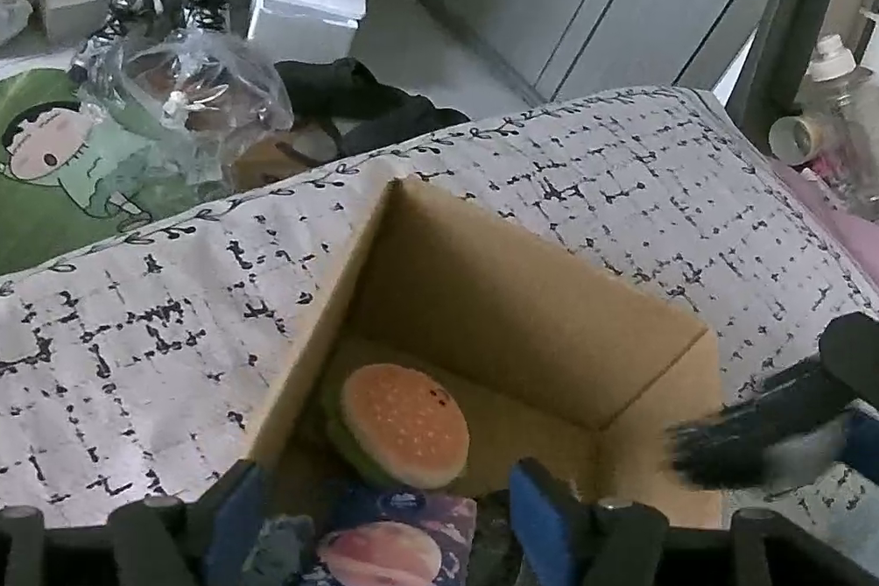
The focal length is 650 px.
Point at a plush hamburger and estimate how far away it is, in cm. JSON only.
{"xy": [398, 427], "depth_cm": 24.3}
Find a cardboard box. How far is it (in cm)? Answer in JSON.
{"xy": [564, 367], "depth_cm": 28.2}
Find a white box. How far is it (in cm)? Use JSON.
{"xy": [306, 7], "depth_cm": 105.9}
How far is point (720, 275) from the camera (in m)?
0.416
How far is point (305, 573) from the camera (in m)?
0.188
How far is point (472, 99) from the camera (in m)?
1.268
